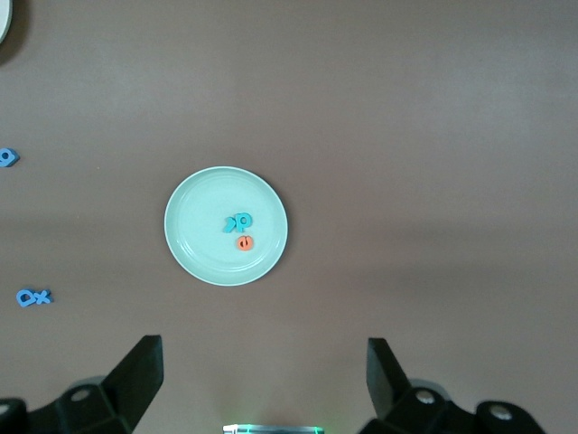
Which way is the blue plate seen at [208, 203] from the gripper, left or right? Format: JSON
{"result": "left"}
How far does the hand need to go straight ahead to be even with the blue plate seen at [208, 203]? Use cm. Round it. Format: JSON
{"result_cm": 42}
